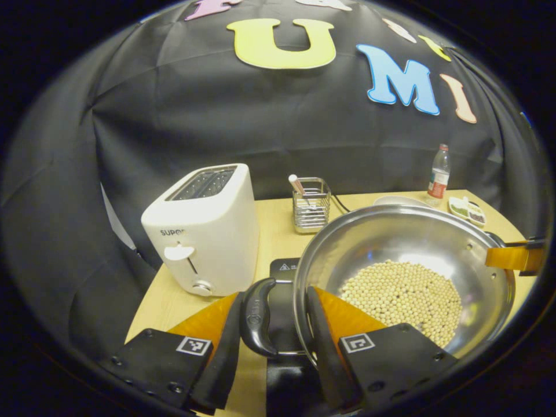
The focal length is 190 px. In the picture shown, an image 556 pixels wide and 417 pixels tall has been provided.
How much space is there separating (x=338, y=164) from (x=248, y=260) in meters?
0.420

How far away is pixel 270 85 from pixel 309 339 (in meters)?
0.552

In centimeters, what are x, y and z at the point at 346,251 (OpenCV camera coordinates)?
(8.6, 6.0, 21.5)

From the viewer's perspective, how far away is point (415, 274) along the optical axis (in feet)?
0.627

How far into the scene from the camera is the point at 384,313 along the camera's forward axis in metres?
0.149

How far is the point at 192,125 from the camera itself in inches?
16.73

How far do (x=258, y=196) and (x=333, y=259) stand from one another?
1.342 ft

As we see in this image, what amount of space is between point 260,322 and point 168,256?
15.2 cm

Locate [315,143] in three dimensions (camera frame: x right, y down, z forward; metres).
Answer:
(0.109, -0.209, 0.490)

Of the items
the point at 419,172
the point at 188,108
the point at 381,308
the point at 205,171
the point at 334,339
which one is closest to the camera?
the point at 334,339

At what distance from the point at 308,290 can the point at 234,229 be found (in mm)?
123

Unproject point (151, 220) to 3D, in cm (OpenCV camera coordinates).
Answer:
(-15.1, 1.5, 18.3)

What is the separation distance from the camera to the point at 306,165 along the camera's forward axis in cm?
52.5

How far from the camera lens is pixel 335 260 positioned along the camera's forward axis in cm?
20.3

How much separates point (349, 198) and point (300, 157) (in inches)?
8.24

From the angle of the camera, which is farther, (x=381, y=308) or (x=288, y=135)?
(x=288, y=135)

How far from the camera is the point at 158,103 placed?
1.189 feet

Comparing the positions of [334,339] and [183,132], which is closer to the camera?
[334,339]

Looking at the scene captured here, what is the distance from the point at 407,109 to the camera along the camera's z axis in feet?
1.353

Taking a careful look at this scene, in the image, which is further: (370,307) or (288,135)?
(288,135)

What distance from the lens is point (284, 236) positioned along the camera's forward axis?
409 mm

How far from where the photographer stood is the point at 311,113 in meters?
0.441

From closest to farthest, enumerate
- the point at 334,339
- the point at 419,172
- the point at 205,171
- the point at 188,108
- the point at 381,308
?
1. the point at 334,339
2. the point at 381,308
3. the point at 205,171
4. the point at 188,108
5. the point at 419,172
